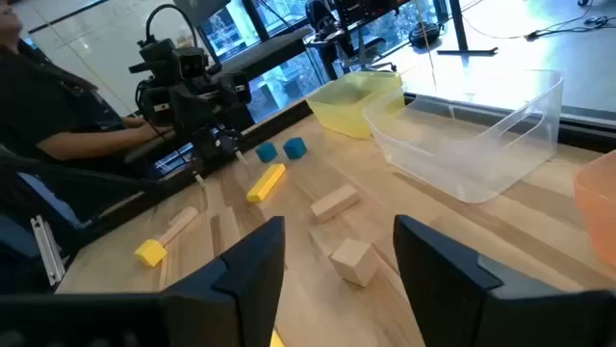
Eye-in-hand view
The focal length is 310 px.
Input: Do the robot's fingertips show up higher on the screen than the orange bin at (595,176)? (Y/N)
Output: N.
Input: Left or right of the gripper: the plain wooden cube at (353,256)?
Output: From what I can see, right.
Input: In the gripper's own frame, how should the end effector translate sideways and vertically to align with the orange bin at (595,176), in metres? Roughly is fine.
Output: It's 0.18 m right and 0.02 m down.
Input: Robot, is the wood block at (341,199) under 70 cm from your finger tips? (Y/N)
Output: Y
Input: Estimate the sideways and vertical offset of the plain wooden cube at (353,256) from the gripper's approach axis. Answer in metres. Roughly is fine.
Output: It's 0.03 m right and 0.12 m down.
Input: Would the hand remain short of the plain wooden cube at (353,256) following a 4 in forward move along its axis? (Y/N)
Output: Y
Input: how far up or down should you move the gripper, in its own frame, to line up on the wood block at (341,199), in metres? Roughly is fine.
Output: Move 0.12 m down.
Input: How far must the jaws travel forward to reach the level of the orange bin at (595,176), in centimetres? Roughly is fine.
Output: Around 10 cm forward.
